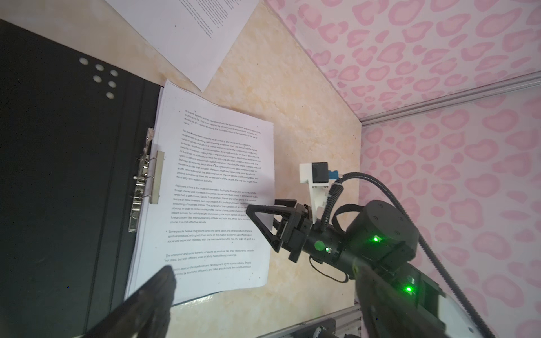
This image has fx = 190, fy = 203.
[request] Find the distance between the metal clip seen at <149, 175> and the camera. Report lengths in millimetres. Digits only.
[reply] 260
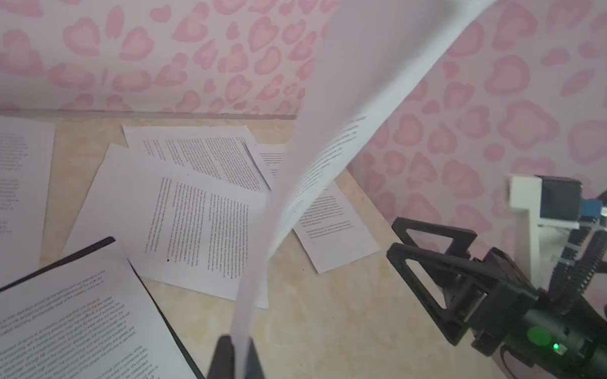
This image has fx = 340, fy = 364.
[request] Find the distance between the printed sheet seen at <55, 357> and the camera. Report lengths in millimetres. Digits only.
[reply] 315
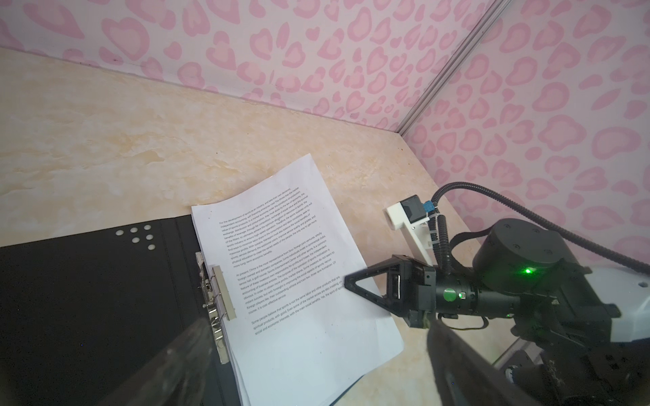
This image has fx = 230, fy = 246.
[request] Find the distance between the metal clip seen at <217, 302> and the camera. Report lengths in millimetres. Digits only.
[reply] 291
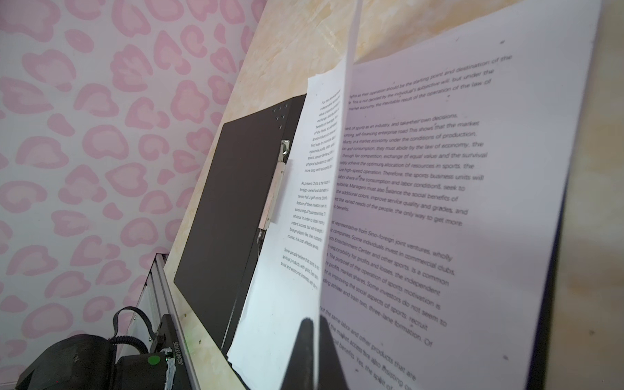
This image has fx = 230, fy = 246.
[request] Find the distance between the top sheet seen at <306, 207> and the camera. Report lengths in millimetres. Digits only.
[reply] 228
